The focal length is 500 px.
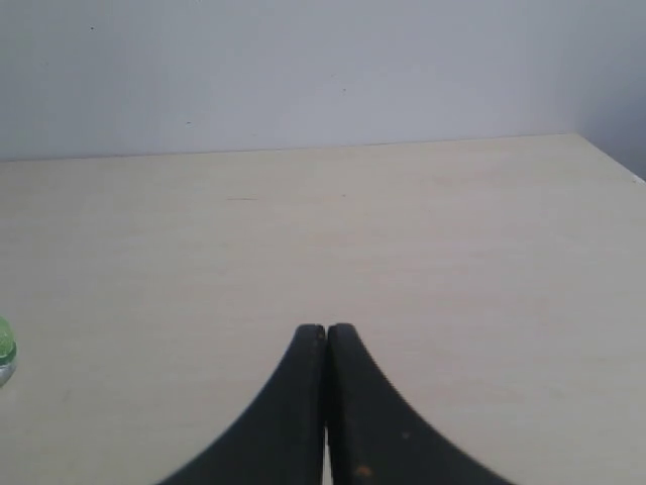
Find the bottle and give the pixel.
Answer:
(5, 354)

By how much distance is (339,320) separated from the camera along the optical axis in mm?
397

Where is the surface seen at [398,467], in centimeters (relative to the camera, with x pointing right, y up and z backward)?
(1.0, -3.1, -6.4)

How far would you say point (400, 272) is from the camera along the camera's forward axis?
0.45m

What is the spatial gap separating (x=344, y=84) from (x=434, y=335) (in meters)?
0.38

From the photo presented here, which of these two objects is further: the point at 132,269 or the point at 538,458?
the point at 132,269

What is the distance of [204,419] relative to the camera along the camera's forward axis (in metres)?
0.32

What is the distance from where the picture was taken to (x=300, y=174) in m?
0.62

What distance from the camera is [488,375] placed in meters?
0.35

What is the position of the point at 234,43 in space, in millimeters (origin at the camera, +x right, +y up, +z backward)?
(-106, 217, -609)

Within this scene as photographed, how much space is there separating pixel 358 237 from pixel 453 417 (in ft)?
0.70

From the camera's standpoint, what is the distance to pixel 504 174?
2.007ft

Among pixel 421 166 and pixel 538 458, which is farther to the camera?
pixel 421 166

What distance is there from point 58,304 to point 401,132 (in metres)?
0.47

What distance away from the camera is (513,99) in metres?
0.68

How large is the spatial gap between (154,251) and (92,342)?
4.72 inches

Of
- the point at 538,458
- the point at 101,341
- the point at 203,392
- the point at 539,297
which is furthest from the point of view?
the point at 539,297

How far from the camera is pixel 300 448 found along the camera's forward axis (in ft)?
0.23
